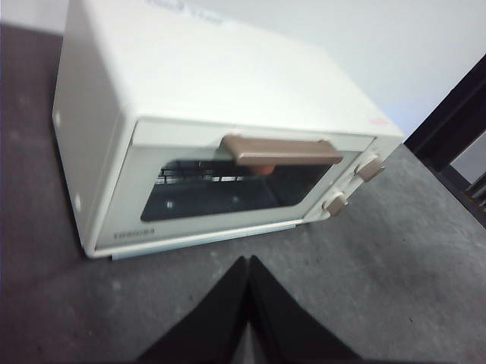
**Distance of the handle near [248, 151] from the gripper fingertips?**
I'd put it at 16.8 cm.

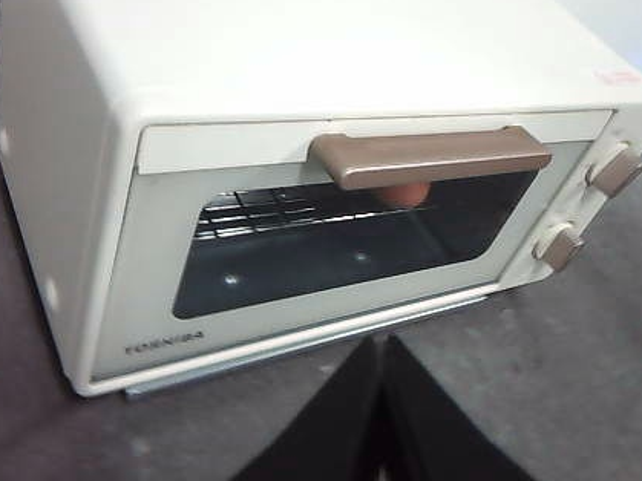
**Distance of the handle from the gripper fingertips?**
I'd put it at 18.5 cm.

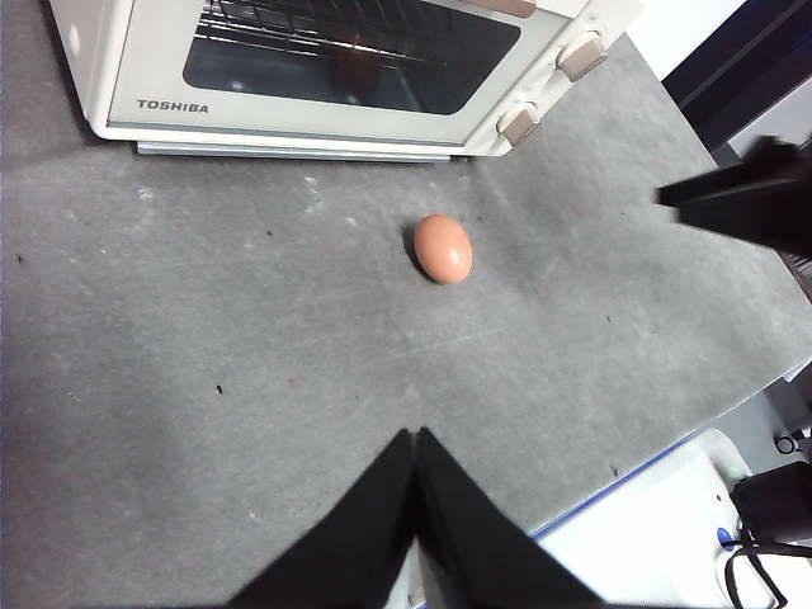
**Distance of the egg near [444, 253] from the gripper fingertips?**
I'd put it at 33.9 cm.

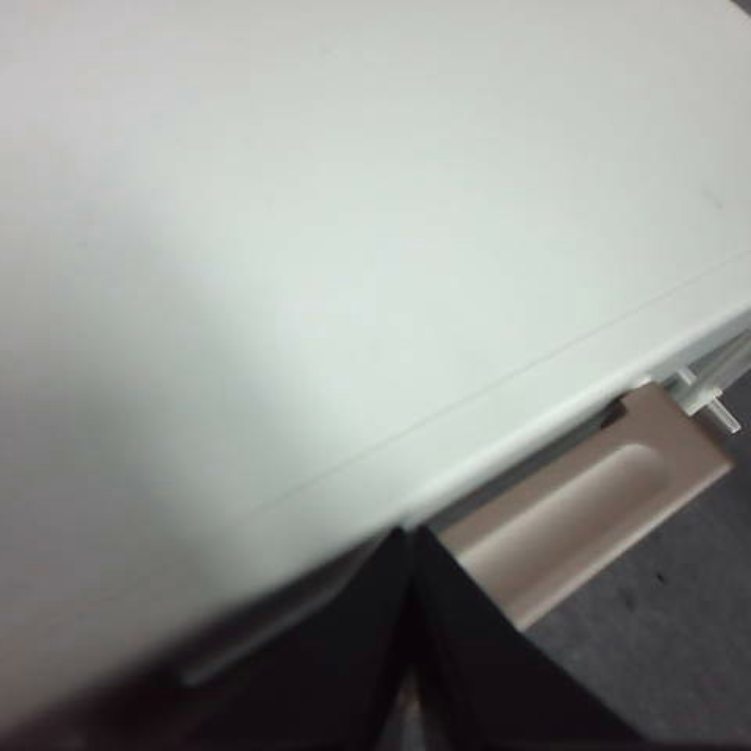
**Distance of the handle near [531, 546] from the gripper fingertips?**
I'd put it at 2.4 cm.

